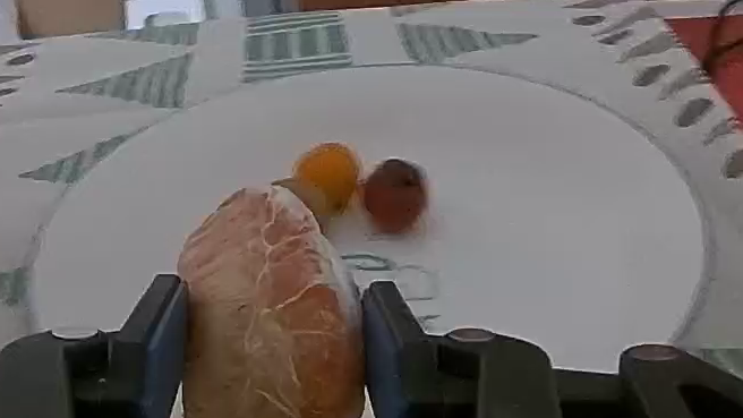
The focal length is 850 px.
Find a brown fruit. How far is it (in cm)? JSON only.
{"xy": [398, 186], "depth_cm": 29.2}
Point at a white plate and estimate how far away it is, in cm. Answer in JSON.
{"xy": [561, 232], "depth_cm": 26.8}
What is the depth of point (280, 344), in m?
0.118
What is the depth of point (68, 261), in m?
0.260
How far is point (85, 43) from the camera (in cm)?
51.9
